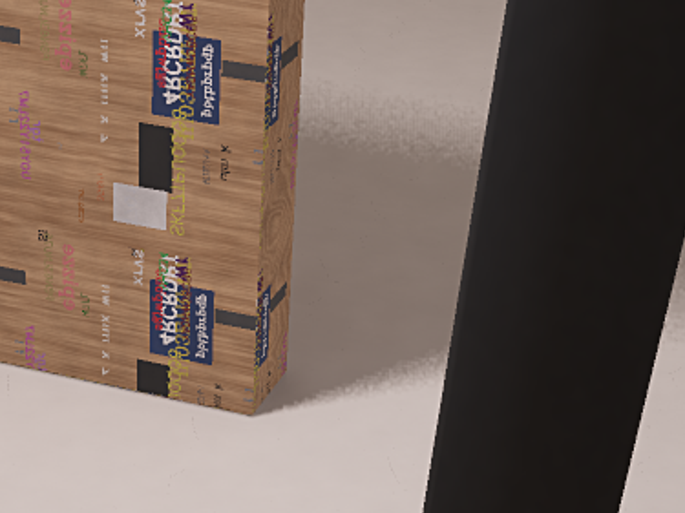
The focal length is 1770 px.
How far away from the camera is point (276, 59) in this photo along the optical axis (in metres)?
2.245

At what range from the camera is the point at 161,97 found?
2.273m

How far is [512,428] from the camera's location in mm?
527

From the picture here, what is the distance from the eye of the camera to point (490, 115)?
0.508 meters
